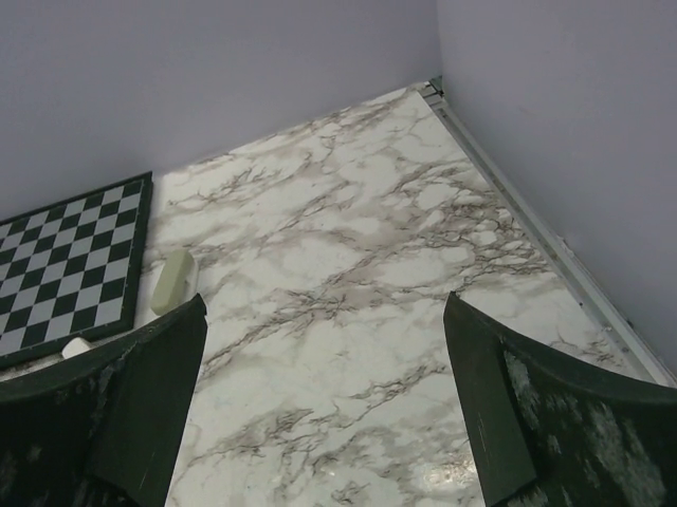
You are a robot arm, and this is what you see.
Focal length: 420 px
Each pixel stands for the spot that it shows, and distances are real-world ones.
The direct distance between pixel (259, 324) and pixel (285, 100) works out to 0.403 metres.
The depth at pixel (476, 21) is 0.550 metres.
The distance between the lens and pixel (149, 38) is 0.587 metres.
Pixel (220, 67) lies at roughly 0.639 metres from the camera.
